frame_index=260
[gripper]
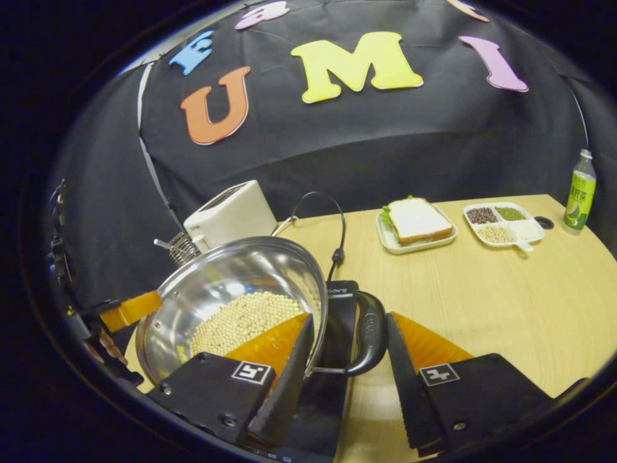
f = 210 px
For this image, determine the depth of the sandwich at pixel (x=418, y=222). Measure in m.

0.35

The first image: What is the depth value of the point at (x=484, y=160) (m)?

0.42

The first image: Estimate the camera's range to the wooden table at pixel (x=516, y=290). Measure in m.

0.17

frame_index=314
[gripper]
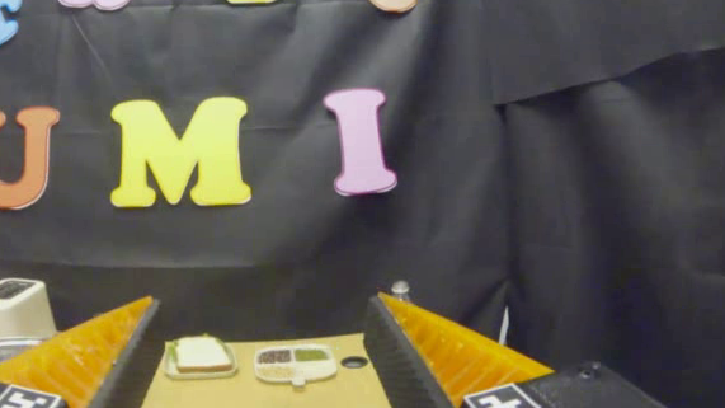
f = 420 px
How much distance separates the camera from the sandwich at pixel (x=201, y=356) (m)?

0.72

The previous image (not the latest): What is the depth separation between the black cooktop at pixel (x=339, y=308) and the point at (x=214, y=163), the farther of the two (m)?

0.42

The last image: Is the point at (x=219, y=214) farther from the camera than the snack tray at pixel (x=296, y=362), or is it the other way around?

point at (x=219, y=214)

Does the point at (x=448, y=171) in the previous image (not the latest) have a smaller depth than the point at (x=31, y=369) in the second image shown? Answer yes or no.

No

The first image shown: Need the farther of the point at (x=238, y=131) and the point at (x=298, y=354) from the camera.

point at (x=238, y=131)

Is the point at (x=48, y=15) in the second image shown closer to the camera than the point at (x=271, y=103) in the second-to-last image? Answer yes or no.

No

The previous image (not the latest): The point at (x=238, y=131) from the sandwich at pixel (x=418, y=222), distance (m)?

0.61

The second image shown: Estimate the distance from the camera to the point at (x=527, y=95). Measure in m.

0.99

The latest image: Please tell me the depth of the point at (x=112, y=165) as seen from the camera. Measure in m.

0.89

